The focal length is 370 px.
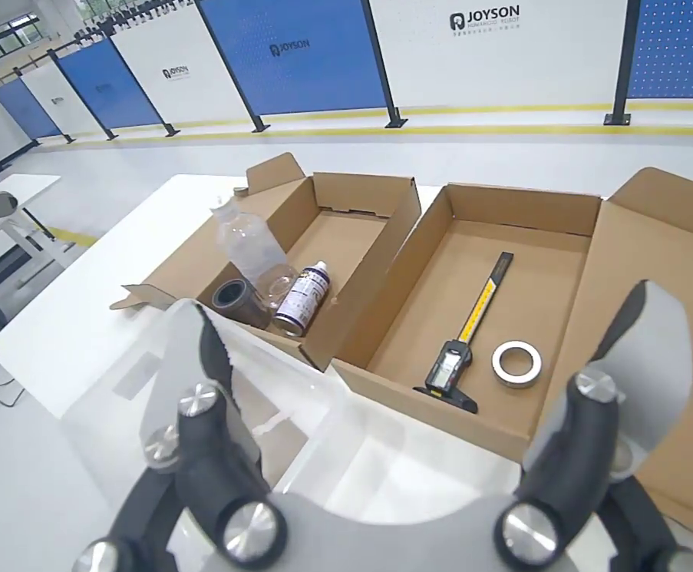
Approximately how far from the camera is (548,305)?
412mm

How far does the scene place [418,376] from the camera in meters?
0.416

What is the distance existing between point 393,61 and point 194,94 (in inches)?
93.86

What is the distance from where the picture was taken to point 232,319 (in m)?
0.525

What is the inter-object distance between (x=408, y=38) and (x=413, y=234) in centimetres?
237.8

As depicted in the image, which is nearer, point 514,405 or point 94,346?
point 514,405

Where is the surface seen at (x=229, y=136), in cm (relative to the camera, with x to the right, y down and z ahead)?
(-114.6, -148.0, 377.0)

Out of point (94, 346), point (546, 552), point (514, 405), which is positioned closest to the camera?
point (546, 552)

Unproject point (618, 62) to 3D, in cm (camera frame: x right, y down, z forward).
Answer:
(147.3, -122.4, 176.1)

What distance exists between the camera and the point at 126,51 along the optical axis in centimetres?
391.4

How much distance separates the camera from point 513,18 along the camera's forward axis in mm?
1889

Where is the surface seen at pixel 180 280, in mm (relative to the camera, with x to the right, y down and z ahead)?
(-273, -9, 644)

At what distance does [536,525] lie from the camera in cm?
5.3

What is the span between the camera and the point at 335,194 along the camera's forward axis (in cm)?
66.8

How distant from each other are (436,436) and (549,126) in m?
2.346

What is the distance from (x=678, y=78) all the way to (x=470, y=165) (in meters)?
1.170

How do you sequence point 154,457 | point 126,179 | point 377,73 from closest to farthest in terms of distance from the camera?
point 154,457, point 377,73, point 126,179

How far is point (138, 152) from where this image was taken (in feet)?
14.244

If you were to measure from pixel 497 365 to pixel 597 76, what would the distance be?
2.342 metres

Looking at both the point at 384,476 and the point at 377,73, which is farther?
the point at 377,73

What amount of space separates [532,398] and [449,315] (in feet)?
0.464

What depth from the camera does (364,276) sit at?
1.628 ft

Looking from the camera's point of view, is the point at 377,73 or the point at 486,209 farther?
the point at 377,73
